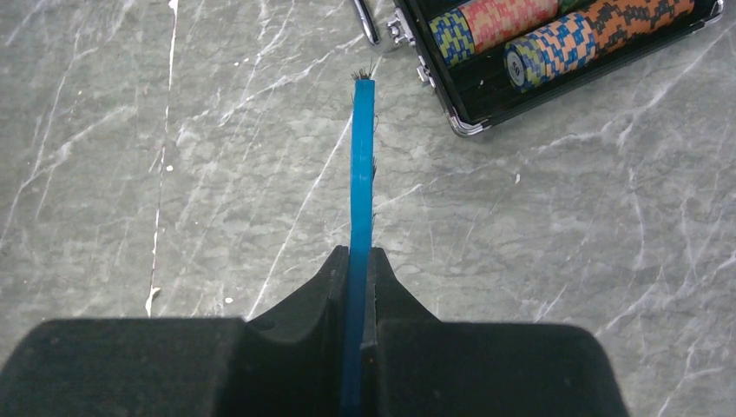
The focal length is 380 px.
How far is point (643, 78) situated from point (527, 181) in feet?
0.41

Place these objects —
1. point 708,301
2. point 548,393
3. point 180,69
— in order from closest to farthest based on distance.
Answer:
point 548,393 < point 708,301 < point 180,69

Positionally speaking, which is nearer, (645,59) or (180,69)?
(645,59)

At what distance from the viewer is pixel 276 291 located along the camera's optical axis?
14.05 inches

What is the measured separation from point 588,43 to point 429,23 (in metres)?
0.12

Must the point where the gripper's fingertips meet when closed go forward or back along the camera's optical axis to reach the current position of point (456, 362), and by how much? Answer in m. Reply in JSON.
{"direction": "back", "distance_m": 0.117}

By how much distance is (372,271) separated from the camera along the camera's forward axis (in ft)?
0.37

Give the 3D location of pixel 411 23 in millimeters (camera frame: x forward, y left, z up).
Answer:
(296, -29, 144)

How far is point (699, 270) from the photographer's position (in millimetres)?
305

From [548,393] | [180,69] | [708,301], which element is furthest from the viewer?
[180,69]

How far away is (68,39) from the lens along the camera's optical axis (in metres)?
0.38

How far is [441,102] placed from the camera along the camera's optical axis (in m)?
0.31

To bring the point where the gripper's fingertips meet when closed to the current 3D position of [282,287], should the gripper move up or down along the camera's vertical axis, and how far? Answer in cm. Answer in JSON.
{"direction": "down", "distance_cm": 5.8}

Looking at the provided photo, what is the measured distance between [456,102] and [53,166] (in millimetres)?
413

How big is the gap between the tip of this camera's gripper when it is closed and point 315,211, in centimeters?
20.7

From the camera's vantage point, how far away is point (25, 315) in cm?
39.9

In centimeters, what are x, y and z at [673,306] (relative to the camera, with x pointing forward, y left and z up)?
(30.8, -24.7, -8.2)

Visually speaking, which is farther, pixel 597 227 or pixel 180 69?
pixel 180 69

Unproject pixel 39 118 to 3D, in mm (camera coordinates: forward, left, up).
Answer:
(391, 352, 92)

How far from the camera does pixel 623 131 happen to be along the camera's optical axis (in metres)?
0.31

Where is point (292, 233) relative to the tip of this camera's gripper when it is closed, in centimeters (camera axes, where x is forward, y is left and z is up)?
(20.4, 7.2, -0.6)

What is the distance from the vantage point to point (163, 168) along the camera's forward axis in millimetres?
371

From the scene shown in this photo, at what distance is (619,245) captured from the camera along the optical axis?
1.026ft

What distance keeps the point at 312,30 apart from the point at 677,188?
1.121 ft

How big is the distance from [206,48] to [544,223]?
1.160 ft

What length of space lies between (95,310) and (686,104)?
0.58 metres
